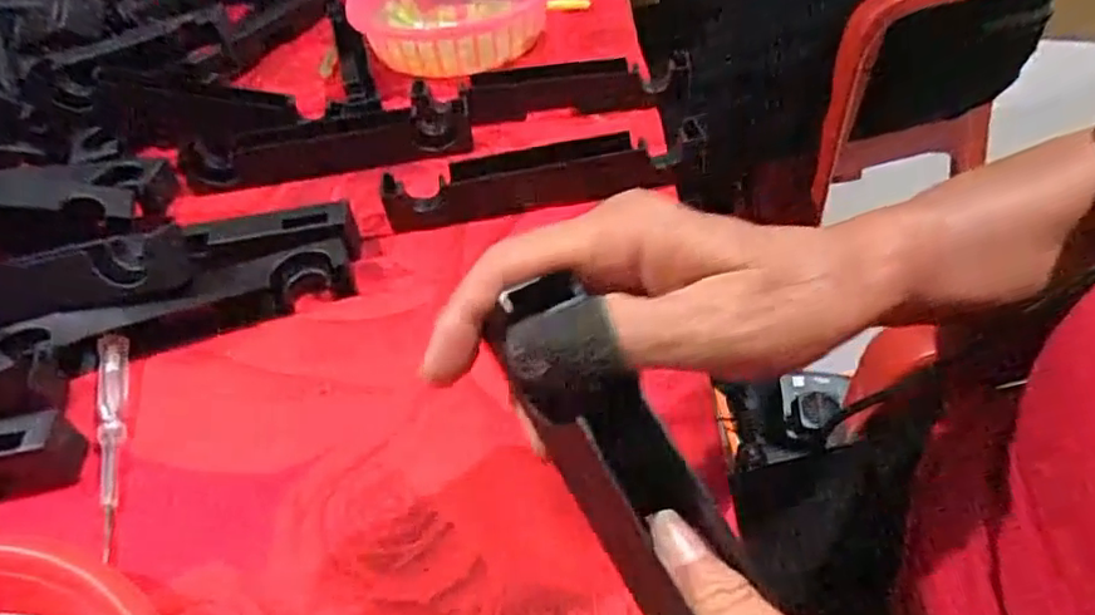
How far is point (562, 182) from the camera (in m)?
0.44
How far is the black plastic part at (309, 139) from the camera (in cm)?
51.7
